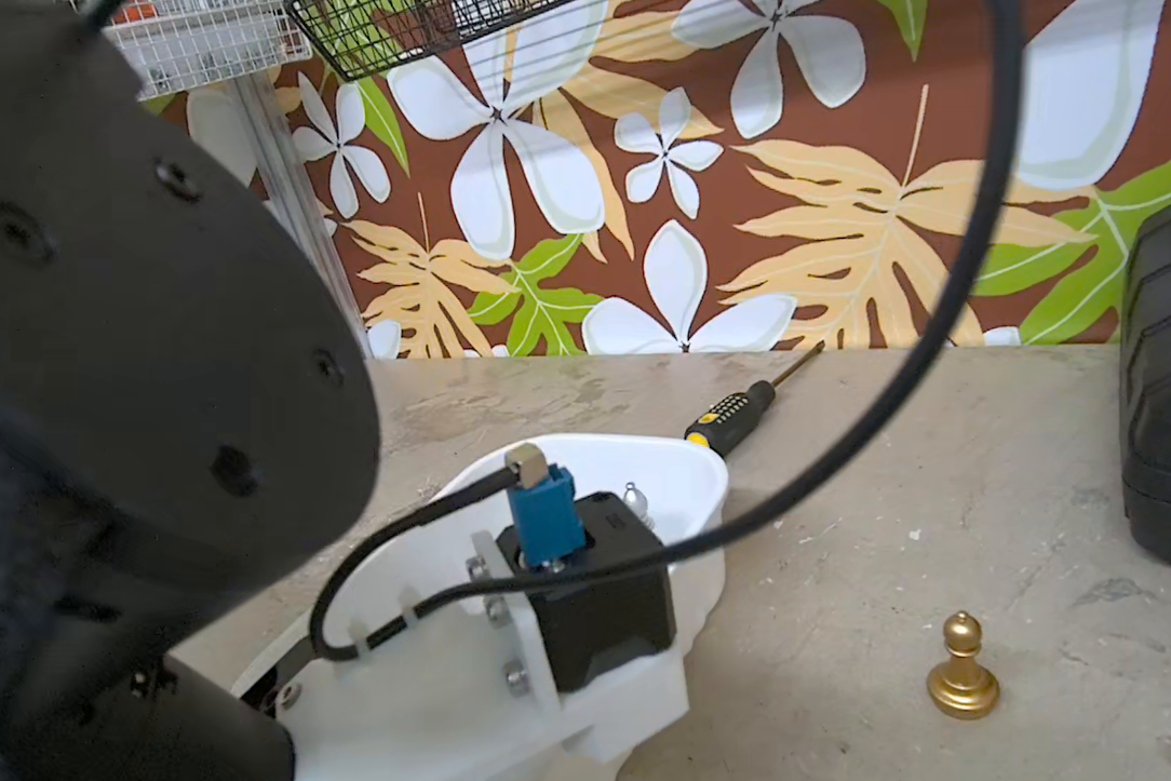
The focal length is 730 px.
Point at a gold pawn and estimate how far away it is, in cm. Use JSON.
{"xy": [961, 684], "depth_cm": 28.4}
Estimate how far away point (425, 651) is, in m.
0.154
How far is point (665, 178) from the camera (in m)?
0.638
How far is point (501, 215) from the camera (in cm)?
75.0
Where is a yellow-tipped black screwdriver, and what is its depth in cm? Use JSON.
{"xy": [730, 418], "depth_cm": 49.0}
